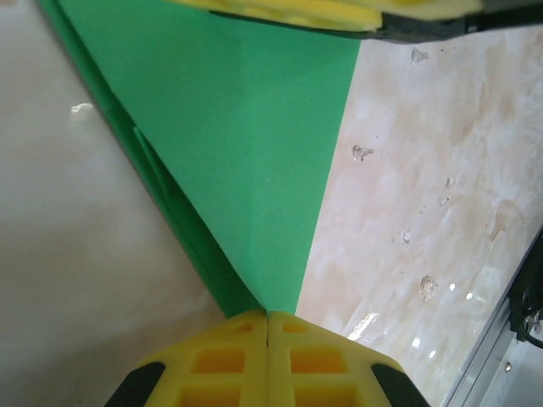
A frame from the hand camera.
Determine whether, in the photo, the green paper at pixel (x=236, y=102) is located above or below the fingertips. In the photo, the green paper at pixel (x=236, y=102) is above the fingertips.
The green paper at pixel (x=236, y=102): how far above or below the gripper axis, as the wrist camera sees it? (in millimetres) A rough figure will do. The green paper at pixel (x=236, y=102) is 58 mm up.
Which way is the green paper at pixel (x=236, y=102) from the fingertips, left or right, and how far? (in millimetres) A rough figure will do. I'd say 9 mm to the left.
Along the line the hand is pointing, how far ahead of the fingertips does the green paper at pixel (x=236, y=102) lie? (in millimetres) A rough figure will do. 20 mm more.
